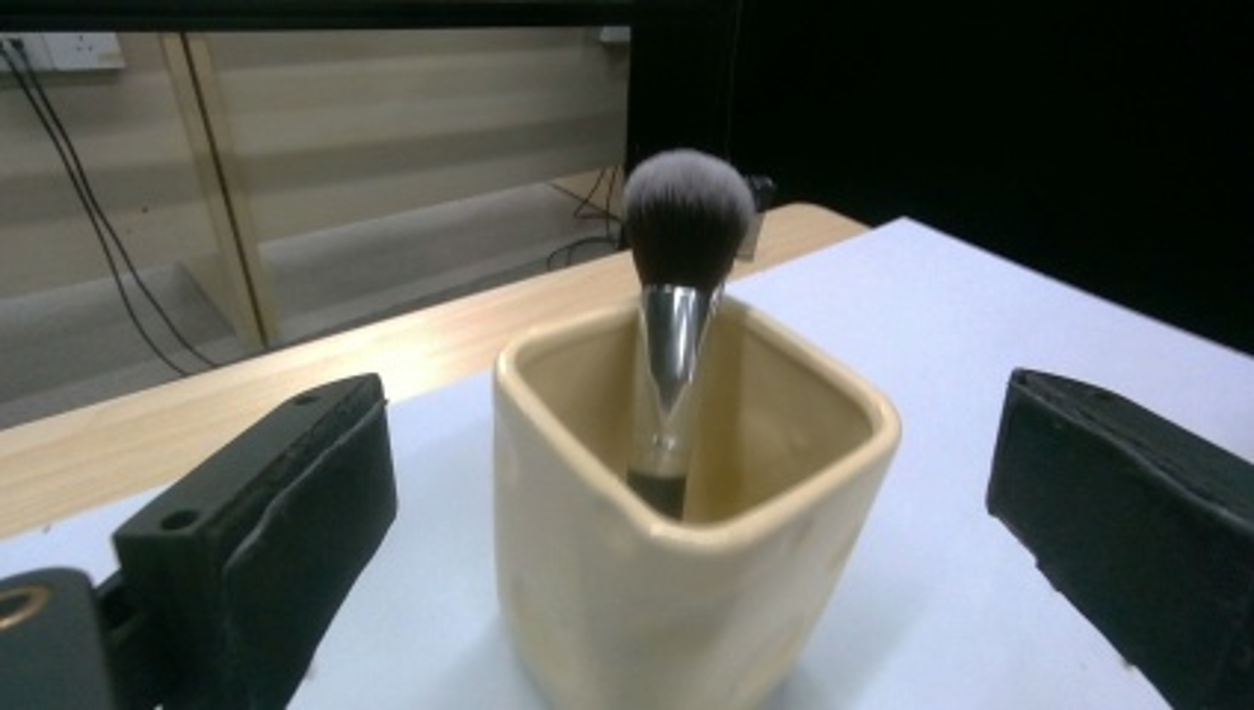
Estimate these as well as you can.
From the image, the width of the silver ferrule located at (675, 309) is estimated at 16 mm.
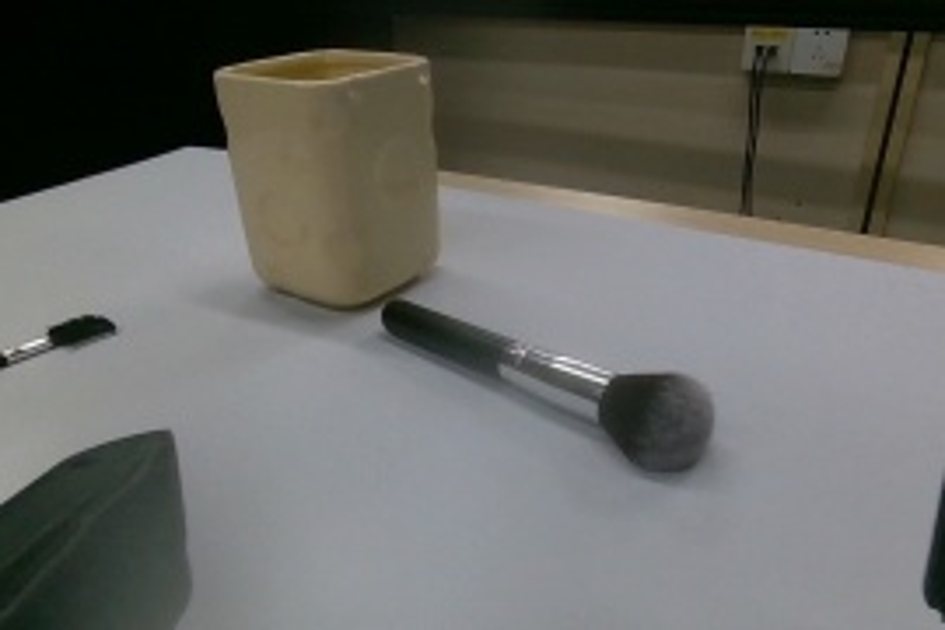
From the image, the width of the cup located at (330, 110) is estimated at 96 mm.
